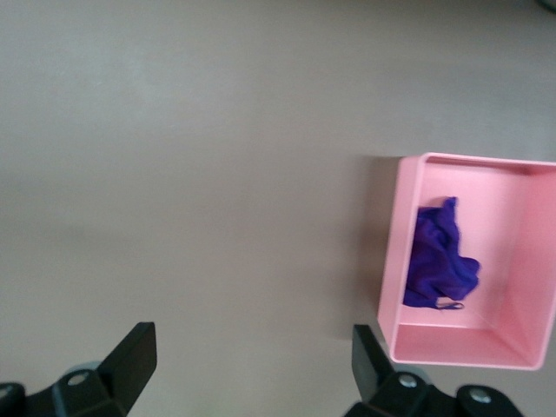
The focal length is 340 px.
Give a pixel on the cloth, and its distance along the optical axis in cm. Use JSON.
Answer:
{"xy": [442, 256], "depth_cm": 51.8}

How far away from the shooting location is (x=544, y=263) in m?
0.523

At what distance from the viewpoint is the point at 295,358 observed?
2.043ft

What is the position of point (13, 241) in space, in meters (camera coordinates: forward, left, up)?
(0.570, 0.457, -0.055)

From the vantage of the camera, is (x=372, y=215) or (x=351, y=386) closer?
(x=372, y=215)

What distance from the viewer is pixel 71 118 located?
533 mm

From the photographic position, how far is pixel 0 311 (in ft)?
1.950

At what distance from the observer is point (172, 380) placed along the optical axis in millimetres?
628

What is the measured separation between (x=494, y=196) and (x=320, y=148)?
1.017 ft

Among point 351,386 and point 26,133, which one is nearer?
point 26,133

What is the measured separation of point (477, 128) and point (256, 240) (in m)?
0.409

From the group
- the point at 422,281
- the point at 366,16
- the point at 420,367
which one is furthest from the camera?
the point at 420,367

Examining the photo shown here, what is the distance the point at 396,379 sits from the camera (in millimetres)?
106

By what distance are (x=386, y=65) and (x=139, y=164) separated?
0.426m

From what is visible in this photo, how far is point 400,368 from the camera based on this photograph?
0.628 metres

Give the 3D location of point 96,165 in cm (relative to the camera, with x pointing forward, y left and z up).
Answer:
(54.8, 30.1, 7.3)

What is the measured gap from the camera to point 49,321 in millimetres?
600

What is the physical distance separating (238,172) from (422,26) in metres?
0.366

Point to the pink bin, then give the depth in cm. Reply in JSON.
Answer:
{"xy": [395, 287], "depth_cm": 52.3}
